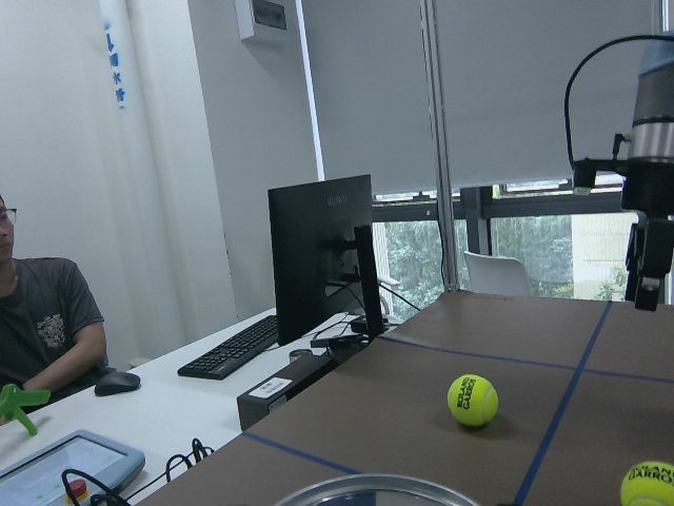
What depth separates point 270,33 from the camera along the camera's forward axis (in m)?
2.526

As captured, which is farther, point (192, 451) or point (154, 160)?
point (154, 160)

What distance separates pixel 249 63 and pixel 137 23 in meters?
0.547

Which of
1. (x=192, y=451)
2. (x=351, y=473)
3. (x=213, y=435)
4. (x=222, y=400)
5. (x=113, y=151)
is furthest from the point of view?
(x=113, y=151)

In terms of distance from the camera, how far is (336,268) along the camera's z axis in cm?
118.0

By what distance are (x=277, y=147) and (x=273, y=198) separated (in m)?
1.789

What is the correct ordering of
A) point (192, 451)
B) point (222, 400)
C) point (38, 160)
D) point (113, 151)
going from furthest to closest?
point (113, 151) → point (38, 160) → point (222, 400) → point (192, 451)

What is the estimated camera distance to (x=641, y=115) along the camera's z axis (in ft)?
1.852

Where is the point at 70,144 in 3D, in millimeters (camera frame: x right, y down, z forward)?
(-1303, -537, 2381)

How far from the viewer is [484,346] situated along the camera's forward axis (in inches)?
37.48

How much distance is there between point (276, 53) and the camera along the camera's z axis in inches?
103.77

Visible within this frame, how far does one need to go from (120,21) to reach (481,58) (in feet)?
5.550

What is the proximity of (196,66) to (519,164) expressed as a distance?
5.142ft

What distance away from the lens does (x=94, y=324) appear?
4.978ft

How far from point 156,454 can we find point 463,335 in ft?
2.087

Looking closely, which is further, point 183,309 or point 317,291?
point 183,309

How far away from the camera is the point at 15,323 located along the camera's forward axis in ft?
4.573

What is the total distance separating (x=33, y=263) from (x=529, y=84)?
2.112m

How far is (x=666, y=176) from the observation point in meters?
0.546

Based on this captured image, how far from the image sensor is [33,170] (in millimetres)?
2250

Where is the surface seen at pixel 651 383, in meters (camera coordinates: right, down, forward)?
(0.480, 0.196, 0.744)

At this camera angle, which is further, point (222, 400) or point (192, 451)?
point (222, 400)

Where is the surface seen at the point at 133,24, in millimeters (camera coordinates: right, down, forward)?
(-983, -1110, 2351)
